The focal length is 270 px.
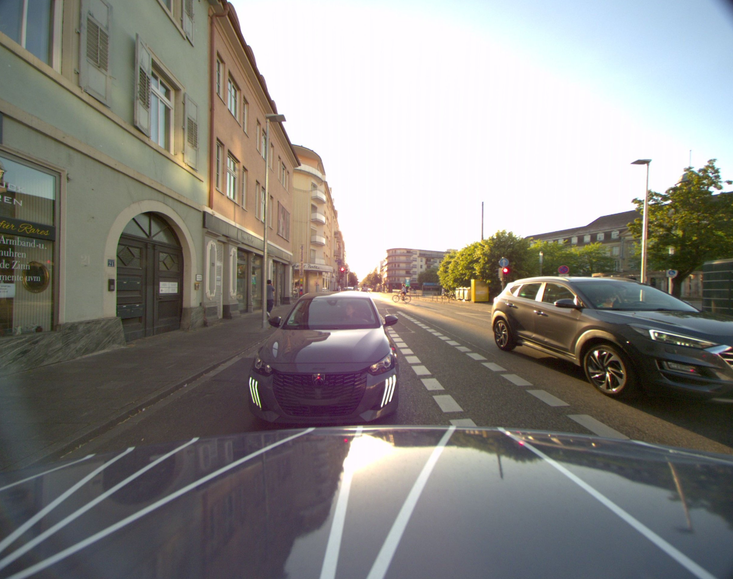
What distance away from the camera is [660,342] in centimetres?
319

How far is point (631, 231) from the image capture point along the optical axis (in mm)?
16577

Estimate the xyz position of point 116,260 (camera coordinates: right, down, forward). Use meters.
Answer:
(-5.67, -0.65, 6.09)

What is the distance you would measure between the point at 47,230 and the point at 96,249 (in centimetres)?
80

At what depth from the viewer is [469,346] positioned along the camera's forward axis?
24.3 ft

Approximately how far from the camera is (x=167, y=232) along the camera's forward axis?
7637 mm

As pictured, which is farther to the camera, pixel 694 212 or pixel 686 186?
pixel 686 186

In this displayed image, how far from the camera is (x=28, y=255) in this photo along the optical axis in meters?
4.29

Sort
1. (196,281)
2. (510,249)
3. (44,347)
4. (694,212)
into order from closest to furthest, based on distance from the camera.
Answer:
1. (44,347)
2. (196,281)
3. (694,212)
4. (510,249)

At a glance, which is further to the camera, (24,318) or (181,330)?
(181,330)

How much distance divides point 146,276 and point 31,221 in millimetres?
2561

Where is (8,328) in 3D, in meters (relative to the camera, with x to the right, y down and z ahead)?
(-6.05, 0.67, 4.51)

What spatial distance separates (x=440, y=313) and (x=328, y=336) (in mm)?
13887

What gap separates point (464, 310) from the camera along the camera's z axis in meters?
20.4

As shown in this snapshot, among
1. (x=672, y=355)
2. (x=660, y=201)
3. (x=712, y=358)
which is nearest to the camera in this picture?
(x=712, y=358)

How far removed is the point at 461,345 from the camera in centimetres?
750

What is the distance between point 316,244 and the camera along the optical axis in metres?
38.1

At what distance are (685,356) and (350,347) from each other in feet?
12.1

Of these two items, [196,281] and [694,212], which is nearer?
[196,281]

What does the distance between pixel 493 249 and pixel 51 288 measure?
94.2 ft

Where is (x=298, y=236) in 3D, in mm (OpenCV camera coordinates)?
(-9136, -7076, 36493)

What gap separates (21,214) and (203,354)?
3.78 meters

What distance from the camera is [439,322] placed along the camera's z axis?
39.9 feet
